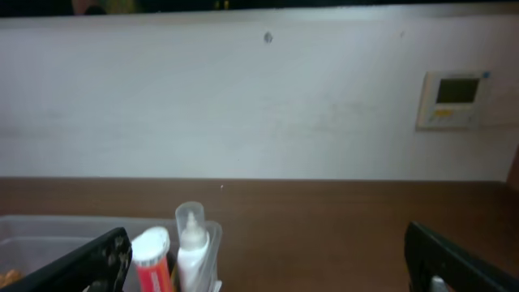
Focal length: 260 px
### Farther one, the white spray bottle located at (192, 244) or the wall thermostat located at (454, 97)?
It's the wall thermostat.

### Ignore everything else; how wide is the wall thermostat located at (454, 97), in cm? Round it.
Best guess: 13 cm.

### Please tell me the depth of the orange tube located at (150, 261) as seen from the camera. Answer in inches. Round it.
9 in.

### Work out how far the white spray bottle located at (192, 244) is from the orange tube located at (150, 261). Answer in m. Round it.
About 0.06 m, straight-line.

